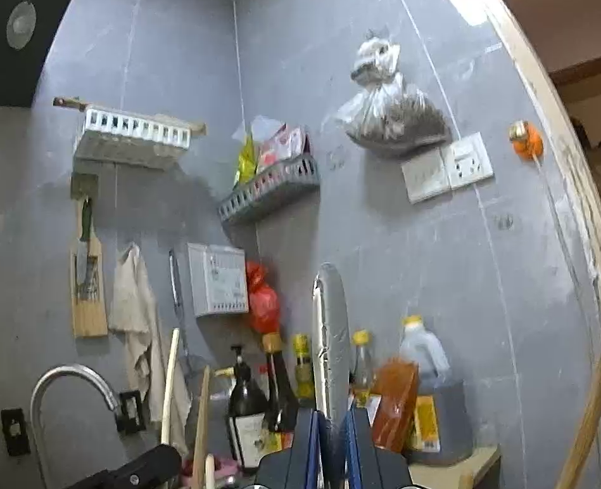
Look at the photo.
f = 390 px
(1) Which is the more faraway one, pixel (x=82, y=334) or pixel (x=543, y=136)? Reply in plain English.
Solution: My answer is pixel (x=82, y=334).
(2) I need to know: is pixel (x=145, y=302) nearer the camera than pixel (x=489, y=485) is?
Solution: no
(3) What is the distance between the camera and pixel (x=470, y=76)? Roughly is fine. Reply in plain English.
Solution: Looks like 0.66 m.
